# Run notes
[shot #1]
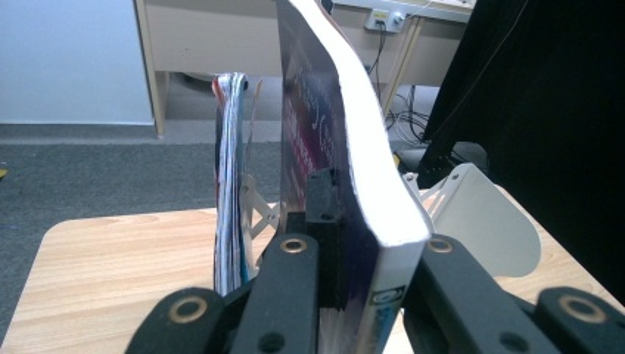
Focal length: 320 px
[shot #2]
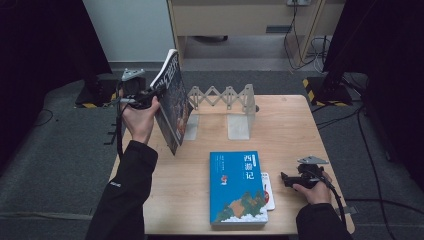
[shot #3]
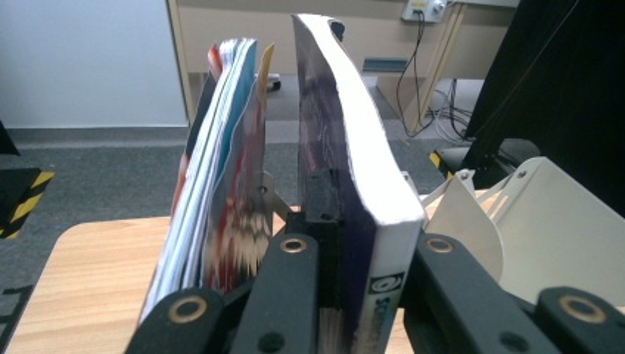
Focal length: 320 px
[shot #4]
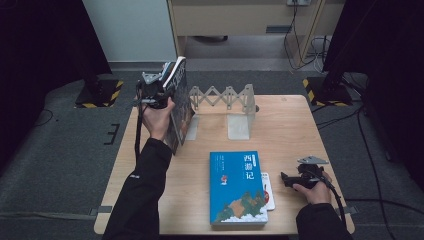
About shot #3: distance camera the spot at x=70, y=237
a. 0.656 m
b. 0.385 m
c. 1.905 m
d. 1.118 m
b
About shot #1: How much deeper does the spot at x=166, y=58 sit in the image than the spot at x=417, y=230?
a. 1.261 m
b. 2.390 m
a
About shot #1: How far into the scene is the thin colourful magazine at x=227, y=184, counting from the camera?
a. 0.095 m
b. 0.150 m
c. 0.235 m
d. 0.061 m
b
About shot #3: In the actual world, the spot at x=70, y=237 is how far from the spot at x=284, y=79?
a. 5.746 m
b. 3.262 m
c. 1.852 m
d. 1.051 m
c
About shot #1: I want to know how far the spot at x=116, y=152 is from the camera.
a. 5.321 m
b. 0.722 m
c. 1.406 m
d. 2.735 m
c
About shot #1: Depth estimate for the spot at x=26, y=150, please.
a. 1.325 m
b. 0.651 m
a
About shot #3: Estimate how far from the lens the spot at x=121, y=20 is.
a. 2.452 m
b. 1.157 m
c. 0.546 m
b
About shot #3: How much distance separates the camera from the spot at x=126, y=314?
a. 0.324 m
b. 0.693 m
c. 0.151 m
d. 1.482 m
a
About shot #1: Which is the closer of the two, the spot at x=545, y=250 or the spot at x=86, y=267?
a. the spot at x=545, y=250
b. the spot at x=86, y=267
b
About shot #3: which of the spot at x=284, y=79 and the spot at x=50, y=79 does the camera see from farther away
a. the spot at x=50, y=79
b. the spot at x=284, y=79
b
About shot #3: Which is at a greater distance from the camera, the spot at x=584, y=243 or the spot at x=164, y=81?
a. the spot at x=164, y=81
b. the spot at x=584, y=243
a
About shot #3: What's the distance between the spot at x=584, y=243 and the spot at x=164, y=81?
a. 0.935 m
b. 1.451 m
b
